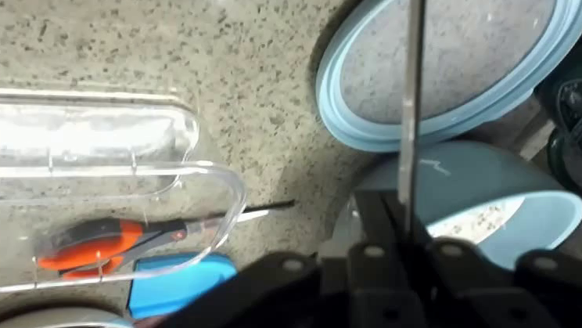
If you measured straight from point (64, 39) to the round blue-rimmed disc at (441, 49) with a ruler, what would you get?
0.240m
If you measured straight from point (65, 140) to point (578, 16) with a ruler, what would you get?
0.347m
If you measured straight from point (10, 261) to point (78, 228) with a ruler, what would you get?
0.067m
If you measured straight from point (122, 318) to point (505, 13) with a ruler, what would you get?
0.462m
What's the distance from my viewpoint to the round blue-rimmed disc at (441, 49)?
0.392m
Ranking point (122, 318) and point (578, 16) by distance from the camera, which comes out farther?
point (122, 318)
